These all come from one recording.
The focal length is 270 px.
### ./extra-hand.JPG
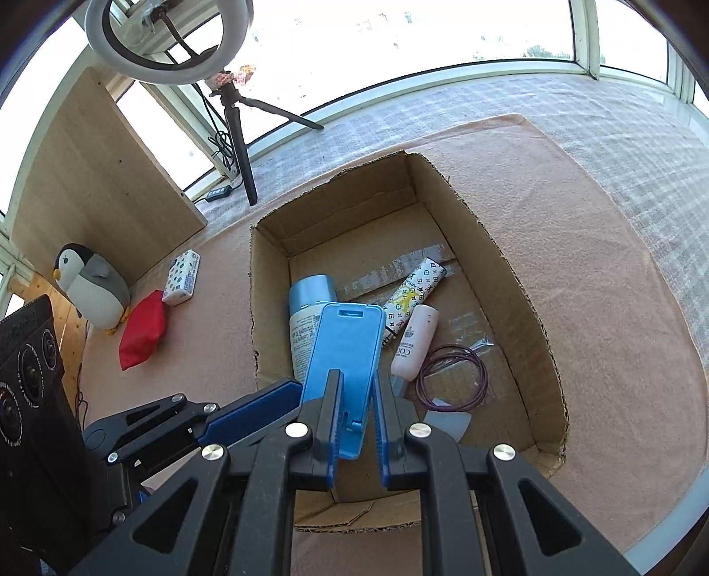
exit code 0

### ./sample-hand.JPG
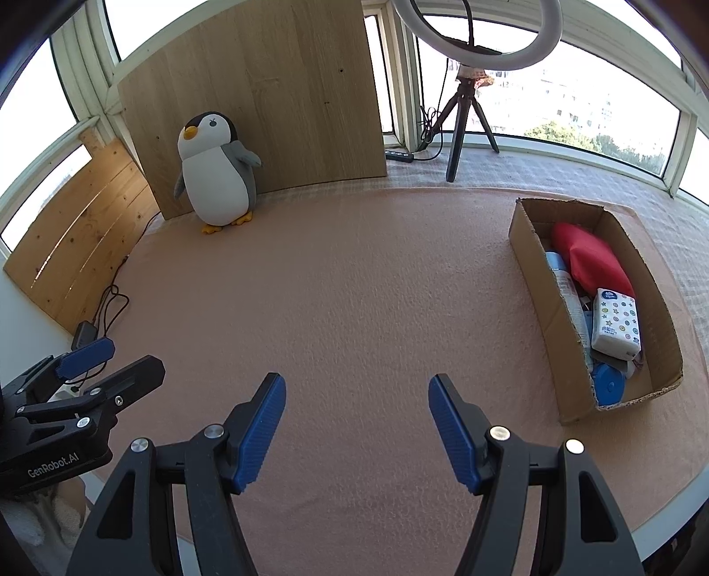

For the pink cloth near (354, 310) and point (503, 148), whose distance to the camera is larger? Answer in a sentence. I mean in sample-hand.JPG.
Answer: It's point (503, 148).
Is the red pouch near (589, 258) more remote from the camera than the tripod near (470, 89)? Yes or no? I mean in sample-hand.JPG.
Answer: no
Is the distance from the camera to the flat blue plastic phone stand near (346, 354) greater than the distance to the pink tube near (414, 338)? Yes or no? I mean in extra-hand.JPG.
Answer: no
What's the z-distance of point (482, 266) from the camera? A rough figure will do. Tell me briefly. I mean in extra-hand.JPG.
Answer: 17 centimeters or so.
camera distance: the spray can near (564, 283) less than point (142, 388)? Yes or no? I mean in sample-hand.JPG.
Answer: no
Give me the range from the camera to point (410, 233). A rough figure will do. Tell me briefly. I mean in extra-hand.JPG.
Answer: 24 centimeters from the camera.
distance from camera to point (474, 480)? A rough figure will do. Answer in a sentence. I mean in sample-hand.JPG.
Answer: It's roughly 6 centimeters from the lens.
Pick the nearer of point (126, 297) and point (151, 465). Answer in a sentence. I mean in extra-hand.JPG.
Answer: Point (151, 465) is nearer the lens.
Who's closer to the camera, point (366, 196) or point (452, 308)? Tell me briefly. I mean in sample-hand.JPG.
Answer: Going with point (452, 308).
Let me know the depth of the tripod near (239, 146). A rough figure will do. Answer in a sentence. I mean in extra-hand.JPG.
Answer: The depth is 32 centimeters.
